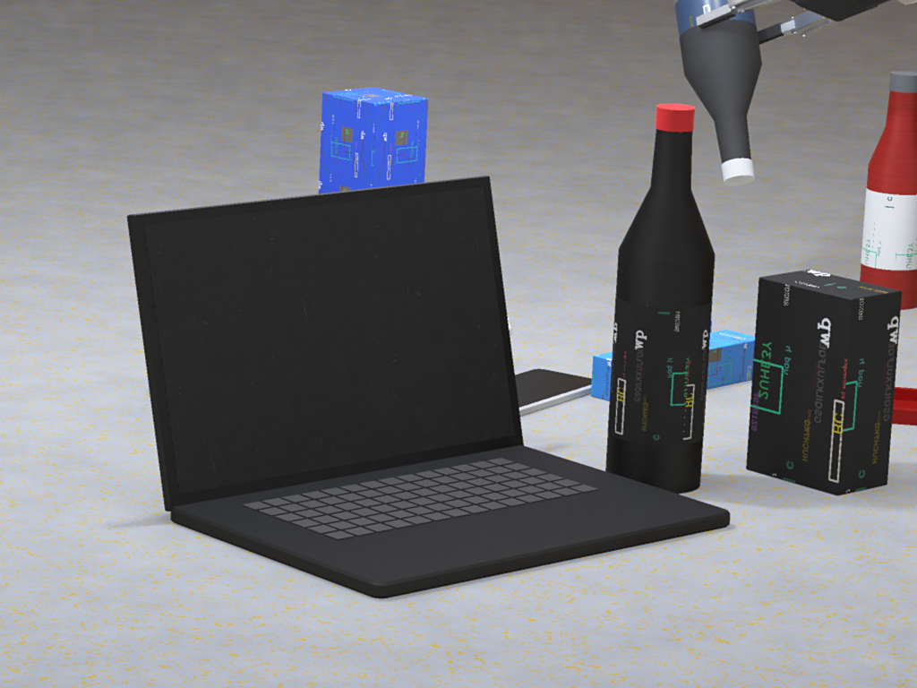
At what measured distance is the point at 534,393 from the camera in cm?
311.7

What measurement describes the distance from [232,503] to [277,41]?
257.0 cm

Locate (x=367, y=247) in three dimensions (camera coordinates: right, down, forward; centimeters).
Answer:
(-7.1, -7.5, 283.0)

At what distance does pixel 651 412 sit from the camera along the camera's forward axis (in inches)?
111.24

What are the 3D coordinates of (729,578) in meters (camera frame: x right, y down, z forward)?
(0.196, 0.169, 2.619)

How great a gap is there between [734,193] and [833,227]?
0.684 ft

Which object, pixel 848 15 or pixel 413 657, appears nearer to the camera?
pixel 413 657

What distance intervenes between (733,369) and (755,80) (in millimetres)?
391

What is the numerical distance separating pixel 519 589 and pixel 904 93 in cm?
113.6

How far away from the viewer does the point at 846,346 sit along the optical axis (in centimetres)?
283.5

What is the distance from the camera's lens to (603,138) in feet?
14.81

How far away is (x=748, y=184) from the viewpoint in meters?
4.24

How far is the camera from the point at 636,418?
2.83 meters

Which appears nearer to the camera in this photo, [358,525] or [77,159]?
[358,525]

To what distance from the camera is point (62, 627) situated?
2.43 m

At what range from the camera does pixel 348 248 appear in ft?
9.24

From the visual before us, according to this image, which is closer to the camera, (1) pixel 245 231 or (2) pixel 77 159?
(1) pixel 245 231
